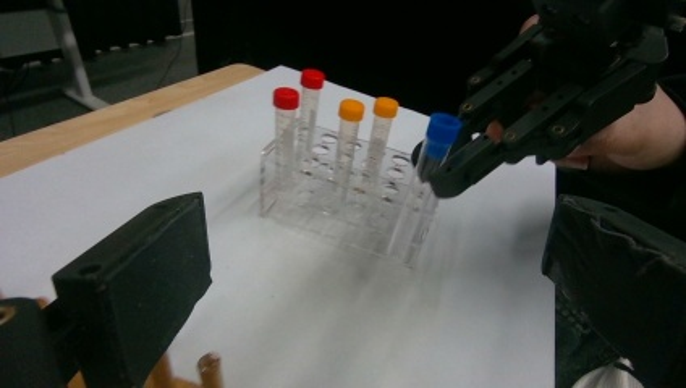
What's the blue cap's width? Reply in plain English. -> The estimated width of the blue cap is 1.5 centimeters.
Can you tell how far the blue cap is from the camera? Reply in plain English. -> Seen from the camera, the blue cap lies at a depth of 17.9 centimeters.
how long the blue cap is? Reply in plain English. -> At its longest, the blue cap measures roughly 2.5 centimeters.
